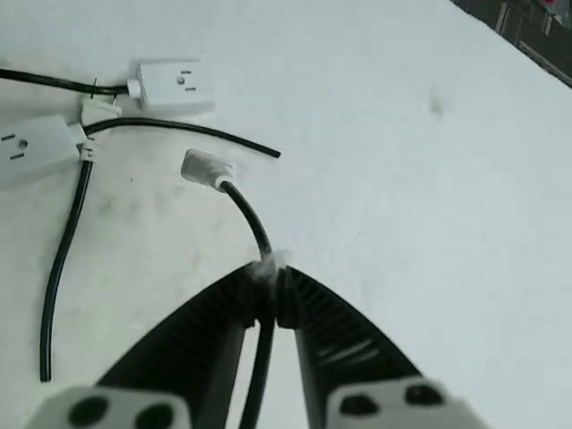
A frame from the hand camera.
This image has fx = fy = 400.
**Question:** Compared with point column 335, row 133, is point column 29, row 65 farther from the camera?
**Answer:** no

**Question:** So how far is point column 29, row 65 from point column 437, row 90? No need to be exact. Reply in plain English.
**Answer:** About 0.31 m apart.

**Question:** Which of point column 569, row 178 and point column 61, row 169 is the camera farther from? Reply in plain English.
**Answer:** The farther one is point column 569, row 178.

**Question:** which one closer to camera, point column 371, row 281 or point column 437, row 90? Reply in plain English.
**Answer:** Point column 371, row 281 is closest.

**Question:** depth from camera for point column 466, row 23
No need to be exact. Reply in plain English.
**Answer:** Maybe 0.38 m.

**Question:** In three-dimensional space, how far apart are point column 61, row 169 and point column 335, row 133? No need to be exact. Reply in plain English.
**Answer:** Just about 0.19 m.

